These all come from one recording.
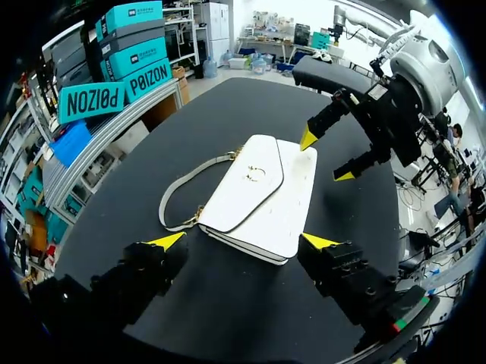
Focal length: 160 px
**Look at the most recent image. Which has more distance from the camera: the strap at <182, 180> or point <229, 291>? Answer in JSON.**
{"estimate": "strap at <182, 180>"}

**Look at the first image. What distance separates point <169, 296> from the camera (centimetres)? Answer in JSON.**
{"estimate_cm": 17.7}

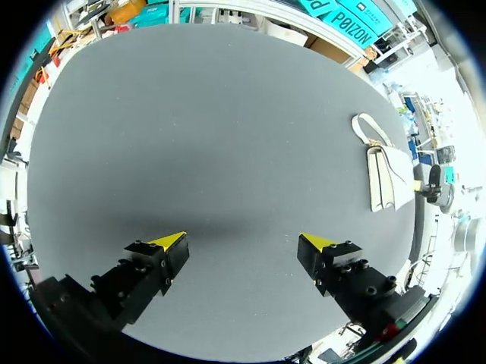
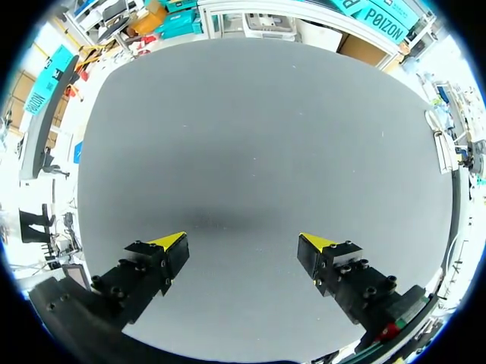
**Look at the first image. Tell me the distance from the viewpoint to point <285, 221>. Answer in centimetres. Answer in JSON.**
{"estimate_cm": 20.1}

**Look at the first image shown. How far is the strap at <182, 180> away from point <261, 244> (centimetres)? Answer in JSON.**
{"estimate_cm": 20.1}

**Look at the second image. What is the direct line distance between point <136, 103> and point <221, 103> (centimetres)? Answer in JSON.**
{"estimate_cm": 11.9}

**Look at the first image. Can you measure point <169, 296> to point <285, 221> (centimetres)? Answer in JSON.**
{"estimate_cm": 20.6}

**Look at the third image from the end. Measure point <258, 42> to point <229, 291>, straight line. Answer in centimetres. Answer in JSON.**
{"estimate_cm": 512.7}

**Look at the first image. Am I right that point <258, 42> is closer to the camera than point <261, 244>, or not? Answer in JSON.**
{"estimate": false}

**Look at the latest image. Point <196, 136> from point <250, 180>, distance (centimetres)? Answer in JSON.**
{"estimate_cm": 9.2}

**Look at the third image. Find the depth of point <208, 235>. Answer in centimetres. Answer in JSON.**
{"estimate_cm": 19.0}

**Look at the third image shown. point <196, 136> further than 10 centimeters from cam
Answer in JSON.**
{"estimate": true}

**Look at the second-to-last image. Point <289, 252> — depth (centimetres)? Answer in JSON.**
{"estimate_cm": 19.5}

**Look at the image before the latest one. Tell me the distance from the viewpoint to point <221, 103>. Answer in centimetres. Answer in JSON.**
{"estimate_cm": 19.5}

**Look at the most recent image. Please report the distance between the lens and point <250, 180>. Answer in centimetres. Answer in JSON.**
{"estimate_cm": 19.7}

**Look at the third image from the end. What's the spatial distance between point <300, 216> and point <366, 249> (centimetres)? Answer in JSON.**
{"estimate_cm": 17.3}

